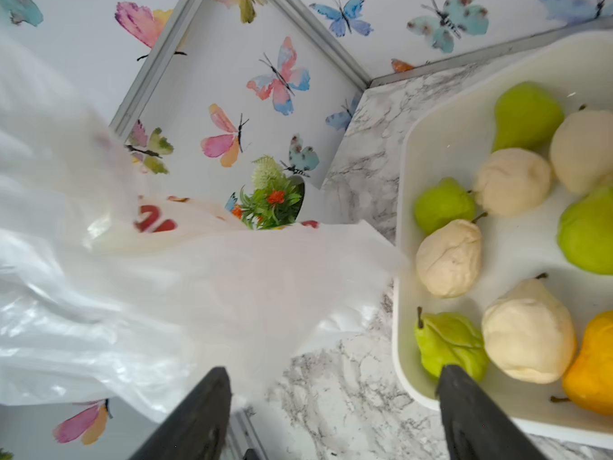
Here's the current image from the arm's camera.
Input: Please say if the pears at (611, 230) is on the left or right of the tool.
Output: right
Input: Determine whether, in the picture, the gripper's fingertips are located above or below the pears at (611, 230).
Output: below
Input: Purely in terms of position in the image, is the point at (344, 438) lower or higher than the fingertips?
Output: lower
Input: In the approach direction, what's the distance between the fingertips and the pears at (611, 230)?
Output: 14.8 cm
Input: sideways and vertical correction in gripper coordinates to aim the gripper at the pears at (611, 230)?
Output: right: 22.3 cm / down: 3.1 cm
